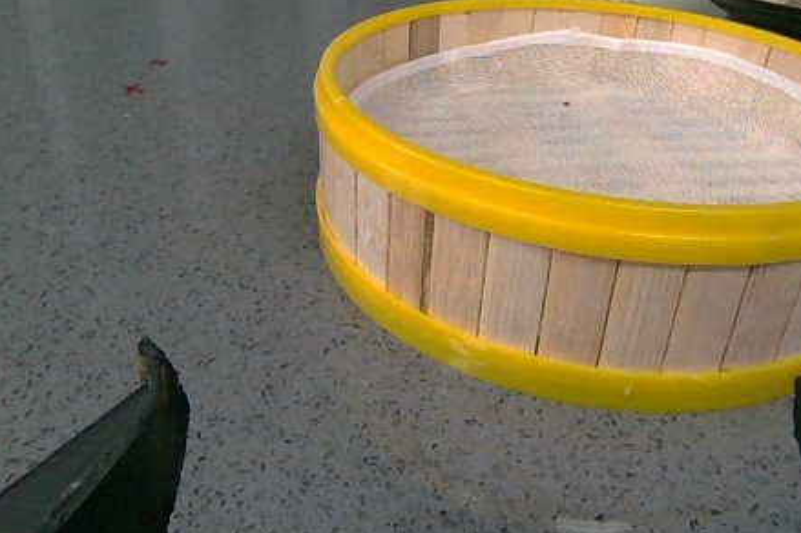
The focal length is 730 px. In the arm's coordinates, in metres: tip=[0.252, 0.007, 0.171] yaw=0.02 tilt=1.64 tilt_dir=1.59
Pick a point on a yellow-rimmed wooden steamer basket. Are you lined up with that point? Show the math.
Yellow-rimmed wooden steamer basket: pixel (551, 292)
Going straight down, the gripper lands: below the picture
Gap right in the picture ≈ 0.029 m
Gap up in the picture ≈ 0.087 m
Picture right, in the arm's axes = (cos(yaw), sin(yaw)) = (cos(0.02), sin(0.02)) = (1.000, 0.020)
Picture up, in the arm's axes = (-sin(yaw), cos(yaw)) = (-0.020, 1.000)
Move = gap right · picture right + gap up · picture up = 0.029 · (1.000, 0.020) + 0.087 · (-0.020, 1.000) = (0.027, 0.088) m
Target = tip + move = (0.252, 0.007) + (0.027, 0.088) = (0.279, 0.095) m
Distance to move = √(0.027² + 0.088²) = 0.092 m
Lined up (within 0.02 m)? 0.092 ≥ 0.02, so no
